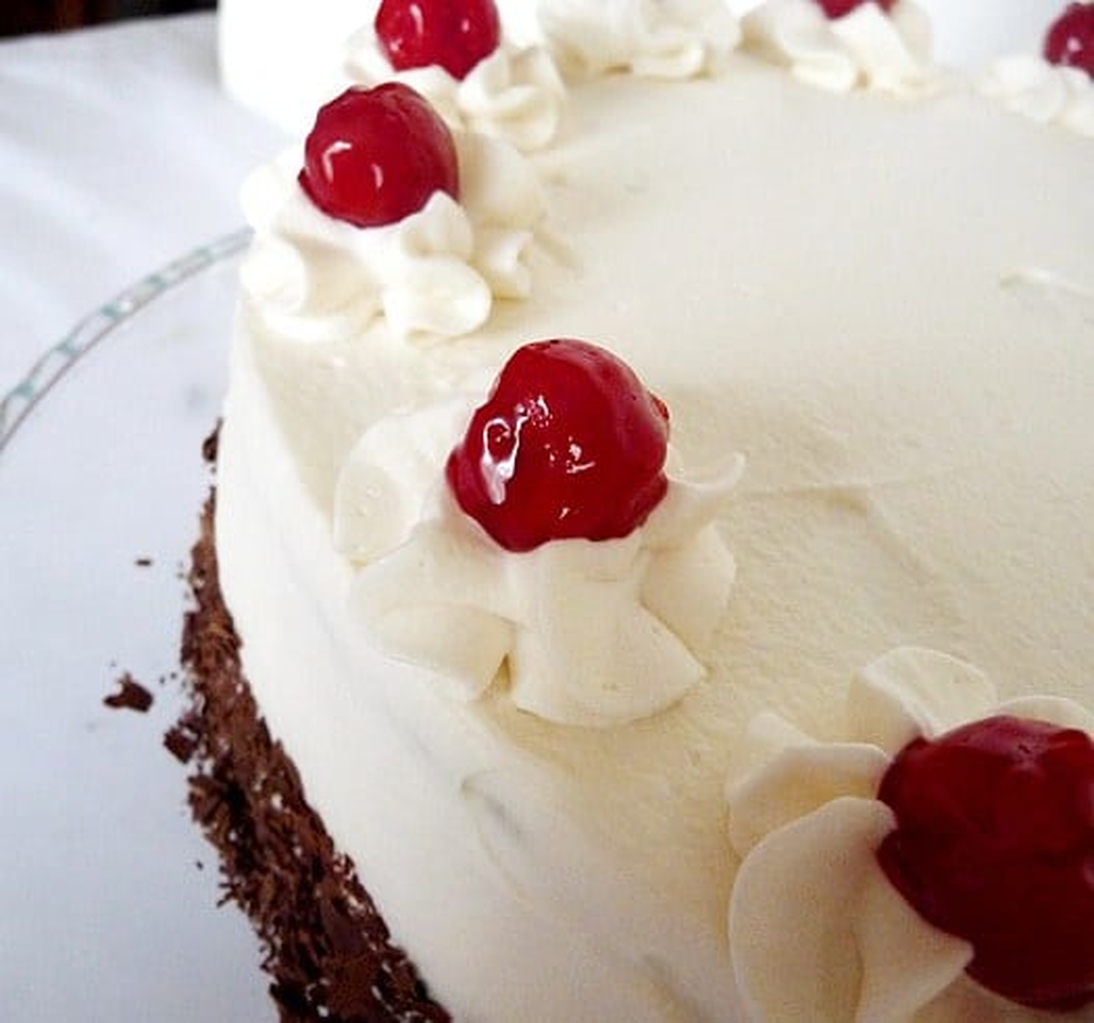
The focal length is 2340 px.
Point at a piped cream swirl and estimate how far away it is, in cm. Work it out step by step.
Position in the image: (538, 594)
Edge pixels: (334, 519), (709, 640)
Apparent span = √((709 − 334)² + (640 − 519)²) = 394 px
Physical span ≈ 3.9 cm
Depth = focal length × physical span ÷ apparent span = 2340 × 3.9 ÷ 394 = 23.2 cm
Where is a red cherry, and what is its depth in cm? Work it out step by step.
Position in the image: (561, 448)
Edge pixels: (463, 509), (651, 394)
Apparent span = √((651 − 463)² + (509 − 394)²) = 220 px
Physical span ≈ 2.1 cm
Depth = focal length × physical span ÷ apparent span = 2340 × 2.1 ÷ 220 = 22.3 cm
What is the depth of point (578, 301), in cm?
28.5
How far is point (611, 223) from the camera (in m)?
0.302
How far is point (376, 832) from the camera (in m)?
0.252
